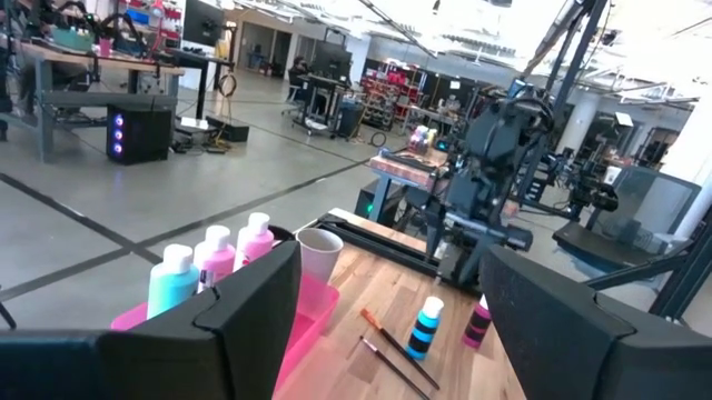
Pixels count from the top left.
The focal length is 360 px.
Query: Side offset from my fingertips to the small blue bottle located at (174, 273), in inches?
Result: Left by 8.2 inches
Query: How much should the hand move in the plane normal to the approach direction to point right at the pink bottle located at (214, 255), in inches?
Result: Left by 7.4 inches, down by 6.1 inches
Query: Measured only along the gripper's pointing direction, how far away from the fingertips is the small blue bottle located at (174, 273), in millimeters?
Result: 239 millimeters
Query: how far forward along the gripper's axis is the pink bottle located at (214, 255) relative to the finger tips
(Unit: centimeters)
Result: 29.8 centimeters
